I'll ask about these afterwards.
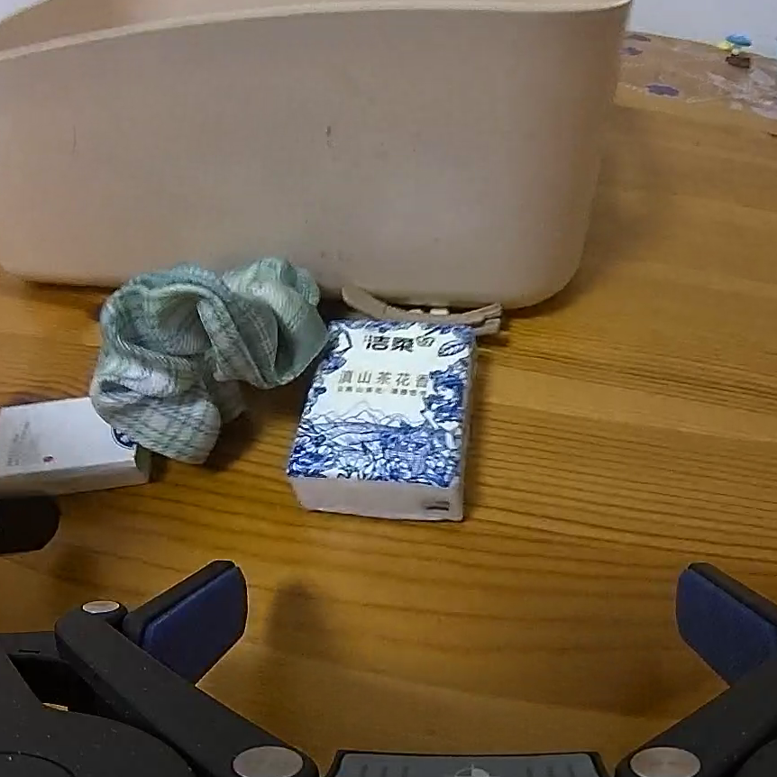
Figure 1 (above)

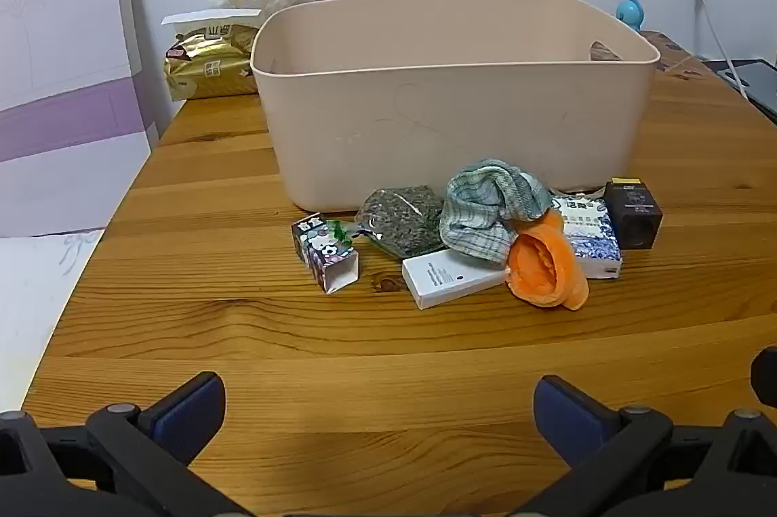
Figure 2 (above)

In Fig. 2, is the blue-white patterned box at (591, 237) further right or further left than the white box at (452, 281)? right
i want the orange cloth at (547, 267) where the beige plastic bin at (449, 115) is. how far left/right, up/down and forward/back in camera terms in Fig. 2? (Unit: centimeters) left: 6.1cm, up: 9.8cm, forward: 0.9cm
